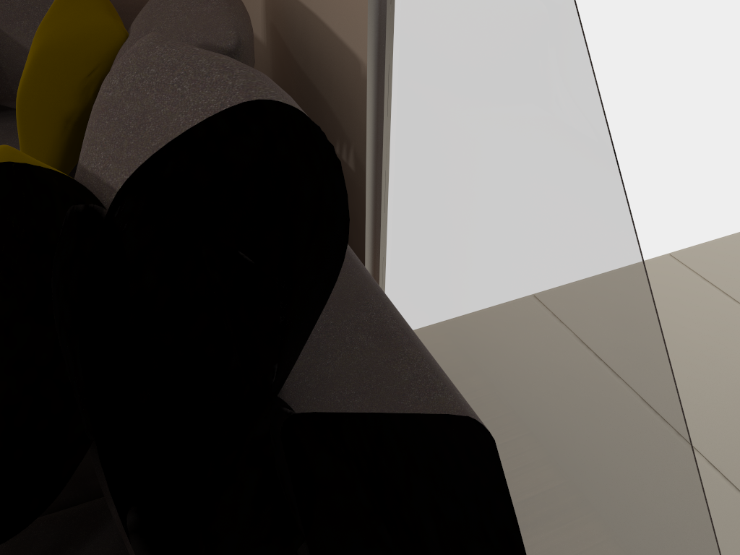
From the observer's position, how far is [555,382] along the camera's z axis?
1.13 meters

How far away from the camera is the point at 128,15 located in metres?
2.40

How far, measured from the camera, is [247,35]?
1.29 metres

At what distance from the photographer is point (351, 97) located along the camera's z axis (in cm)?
157

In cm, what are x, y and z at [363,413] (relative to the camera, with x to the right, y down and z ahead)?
(-1, 30, 143)

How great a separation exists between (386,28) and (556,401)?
0.85 metres

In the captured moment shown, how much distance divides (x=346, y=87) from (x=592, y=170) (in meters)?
0.83

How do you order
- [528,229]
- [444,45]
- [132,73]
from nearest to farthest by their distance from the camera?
[132,73] < [528,229] < [444,45]

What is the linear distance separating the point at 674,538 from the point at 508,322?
0.45m

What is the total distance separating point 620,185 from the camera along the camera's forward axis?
2.86 feet

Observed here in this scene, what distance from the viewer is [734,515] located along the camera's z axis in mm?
1597

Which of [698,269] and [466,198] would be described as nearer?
[466,198]

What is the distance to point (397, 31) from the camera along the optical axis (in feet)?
4.43

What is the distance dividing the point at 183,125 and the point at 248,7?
61.4 inches

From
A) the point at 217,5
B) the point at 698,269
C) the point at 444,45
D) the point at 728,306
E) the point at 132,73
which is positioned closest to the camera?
the point at 132,73

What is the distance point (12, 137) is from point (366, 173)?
3.75 feet

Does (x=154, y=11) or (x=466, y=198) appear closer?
(x=466, y=198)

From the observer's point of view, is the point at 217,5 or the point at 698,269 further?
the point at 698,269

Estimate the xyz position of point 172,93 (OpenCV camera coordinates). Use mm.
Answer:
(-286, -266, 928)

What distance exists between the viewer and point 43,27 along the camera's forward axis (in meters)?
1.70

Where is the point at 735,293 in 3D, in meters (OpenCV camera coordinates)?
(1.32, 0.06, 2.32)

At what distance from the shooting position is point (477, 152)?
118 cm

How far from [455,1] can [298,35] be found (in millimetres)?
802
